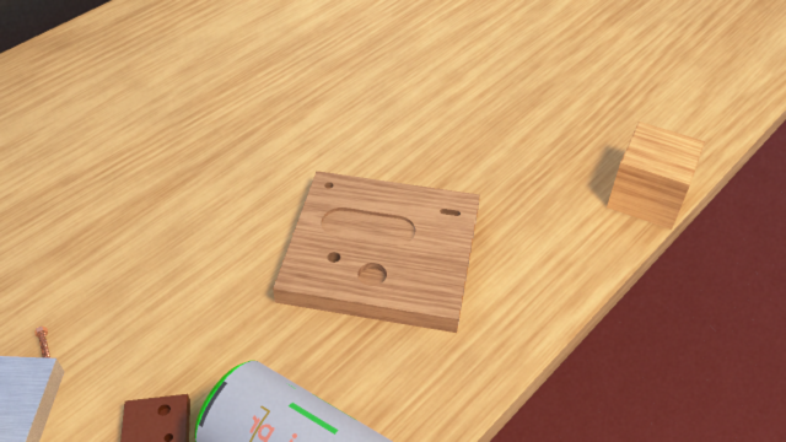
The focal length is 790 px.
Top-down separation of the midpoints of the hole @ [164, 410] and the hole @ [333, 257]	17 cm
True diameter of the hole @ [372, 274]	2 cm
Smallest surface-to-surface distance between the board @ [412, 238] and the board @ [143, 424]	10 cm
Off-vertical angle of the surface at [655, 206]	0 degrees
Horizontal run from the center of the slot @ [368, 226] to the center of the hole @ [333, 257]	4 cm
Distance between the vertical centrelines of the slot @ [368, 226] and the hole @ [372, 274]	5 cm
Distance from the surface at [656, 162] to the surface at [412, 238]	20 cm
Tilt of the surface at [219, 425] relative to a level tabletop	42 degrees
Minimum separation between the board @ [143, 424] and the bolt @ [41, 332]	7 cm
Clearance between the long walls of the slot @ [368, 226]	3 cm
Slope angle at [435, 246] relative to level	0 degrees
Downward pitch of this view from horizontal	49 degrees
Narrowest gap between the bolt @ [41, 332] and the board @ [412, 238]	16 cm
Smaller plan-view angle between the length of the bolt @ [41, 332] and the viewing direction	25 degrees
